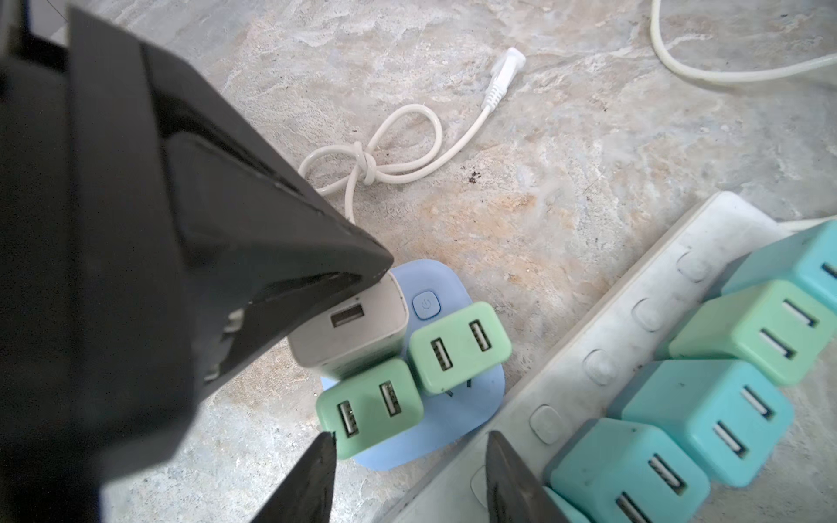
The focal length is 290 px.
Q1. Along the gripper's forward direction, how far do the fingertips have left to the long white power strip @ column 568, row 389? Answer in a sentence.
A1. The forward offset of the long white power strip @ column 568, row 389 from the gripper's fingertips along the gripper's axis is 5 centimeters.

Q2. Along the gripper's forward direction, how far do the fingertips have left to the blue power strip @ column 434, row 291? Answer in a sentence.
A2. The forward offset of the blue power strip @ column 434, row 291 from the gripper's fingertips along the gripper's axis is 10 centimeters.

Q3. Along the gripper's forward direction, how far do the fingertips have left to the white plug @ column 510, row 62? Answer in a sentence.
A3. The forward offset of the white plug @ column 510, row 62 from the gripper's fingertips along the gripper's axis is 25 centimeters.

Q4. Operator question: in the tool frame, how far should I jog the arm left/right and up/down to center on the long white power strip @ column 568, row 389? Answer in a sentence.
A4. The in-plane displacement from the gripper axis to the long white power strip @ column 568, row 389 amounts to 9 centimeters right and 3 centimeters down.

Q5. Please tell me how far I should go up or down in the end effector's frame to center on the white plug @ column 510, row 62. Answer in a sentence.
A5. The tool-frame vertical offset from the gripper line to the white plug @ column 510, row 62 comes out to 13 centimeters up.

